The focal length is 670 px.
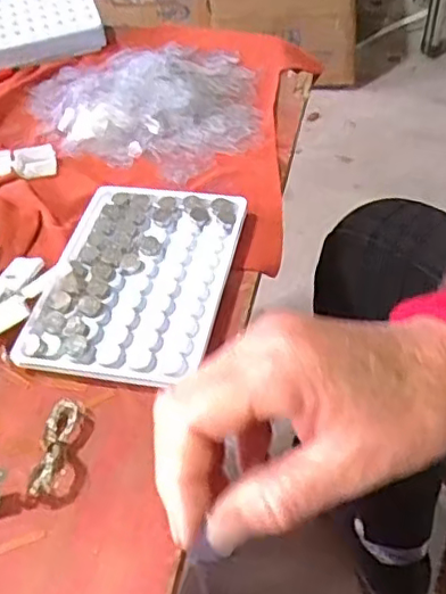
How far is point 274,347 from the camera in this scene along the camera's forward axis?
0.773ft

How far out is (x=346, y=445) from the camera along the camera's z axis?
0.237 meters

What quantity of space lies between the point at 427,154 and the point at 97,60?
784 mm

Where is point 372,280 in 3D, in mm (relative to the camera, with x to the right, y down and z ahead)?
(107, -12, 475)

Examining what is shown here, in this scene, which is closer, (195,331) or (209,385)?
(209,385)

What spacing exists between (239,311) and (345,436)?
13.5 cm

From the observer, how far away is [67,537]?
0.959ft

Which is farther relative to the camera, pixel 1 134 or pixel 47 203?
pixel 1 134

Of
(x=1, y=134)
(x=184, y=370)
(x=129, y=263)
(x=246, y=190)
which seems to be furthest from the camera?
(x=1, y=134)

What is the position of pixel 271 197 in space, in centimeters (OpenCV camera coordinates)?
(3.0, -6.2, 41.0)

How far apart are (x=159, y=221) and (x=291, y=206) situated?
2.604 feet

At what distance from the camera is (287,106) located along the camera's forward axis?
0.477 meters

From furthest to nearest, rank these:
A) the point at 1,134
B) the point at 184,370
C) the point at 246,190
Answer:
the point at 1,134, the point at 246,190, the point at 184,370

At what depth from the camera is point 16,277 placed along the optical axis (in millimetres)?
375

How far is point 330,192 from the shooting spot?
1.157 meters

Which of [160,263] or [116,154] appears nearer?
[160,263]

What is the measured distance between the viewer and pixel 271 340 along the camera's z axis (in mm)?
239

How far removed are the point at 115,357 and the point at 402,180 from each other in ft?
2.924

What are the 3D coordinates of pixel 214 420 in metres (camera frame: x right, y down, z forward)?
(-0.003, 0.042, 0.234)

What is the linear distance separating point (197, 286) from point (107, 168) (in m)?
0.131

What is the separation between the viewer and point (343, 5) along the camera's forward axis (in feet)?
4.004

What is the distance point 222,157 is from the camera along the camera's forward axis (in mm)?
442

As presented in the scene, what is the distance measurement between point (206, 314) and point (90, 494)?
0.338 ft
